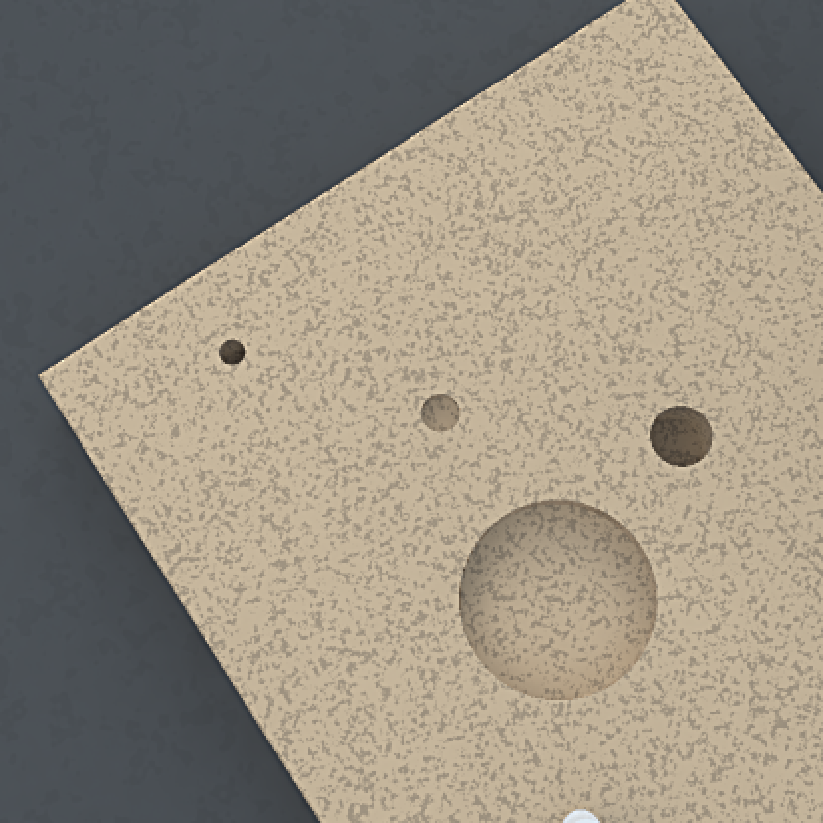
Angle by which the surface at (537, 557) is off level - 0 deg
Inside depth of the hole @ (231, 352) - 1 cm
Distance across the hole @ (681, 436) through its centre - 1 cm
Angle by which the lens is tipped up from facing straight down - 11 deg
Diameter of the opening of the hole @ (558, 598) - 4 cm
